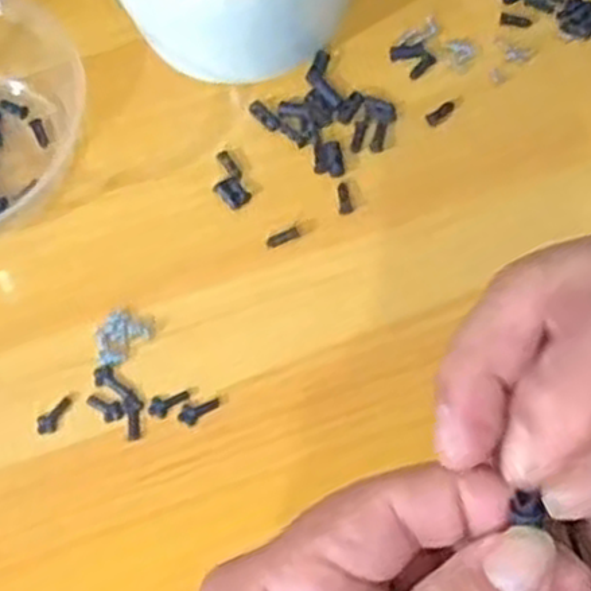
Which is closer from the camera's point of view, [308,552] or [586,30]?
[308,552]

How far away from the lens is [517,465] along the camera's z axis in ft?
0.748

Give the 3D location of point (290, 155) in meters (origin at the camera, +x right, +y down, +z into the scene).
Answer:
(-0.003, -0.071, 0.511)

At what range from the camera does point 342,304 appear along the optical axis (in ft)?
1.591

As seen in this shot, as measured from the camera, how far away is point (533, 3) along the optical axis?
534 millimetres

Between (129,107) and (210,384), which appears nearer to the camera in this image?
(210,384)

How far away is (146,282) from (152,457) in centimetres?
8.6

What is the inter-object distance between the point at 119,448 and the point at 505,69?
271 millimetres

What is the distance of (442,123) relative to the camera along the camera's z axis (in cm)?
51.4

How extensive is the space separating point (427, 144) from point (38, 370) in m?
0.222

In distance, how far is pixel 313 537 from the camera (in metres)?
0.239

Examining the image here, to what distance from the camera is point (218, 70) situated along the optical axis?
1.691 feet

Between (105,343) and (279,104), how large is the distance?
15.1 cm

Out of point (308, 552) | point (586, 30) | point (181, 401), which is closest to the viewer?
point (308, 552)

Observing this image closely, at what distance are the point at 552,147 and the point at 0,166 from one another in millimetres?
280

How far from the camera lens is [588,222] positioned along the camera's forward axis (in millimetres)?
484

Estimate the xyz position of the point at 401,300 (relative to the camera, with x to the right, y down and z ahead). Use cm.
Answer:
(5.0, 0.2, 48.0)

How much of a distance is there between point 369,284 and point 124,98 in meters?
0.170

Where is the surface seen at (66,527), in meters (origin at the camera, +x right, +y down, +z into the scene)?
(-0.103, 0.104, 0.462)

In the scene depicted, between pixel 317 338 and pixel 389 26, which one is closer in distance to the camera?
pixel 317 338

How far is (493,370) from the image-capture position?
0.242 m

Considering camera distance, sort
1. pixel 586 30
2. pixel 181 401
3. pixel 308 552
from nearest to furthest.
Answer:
pixel 308 552 < pixel 181 401 < pixel 586 30

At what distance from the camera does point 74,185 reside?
1.691 feet
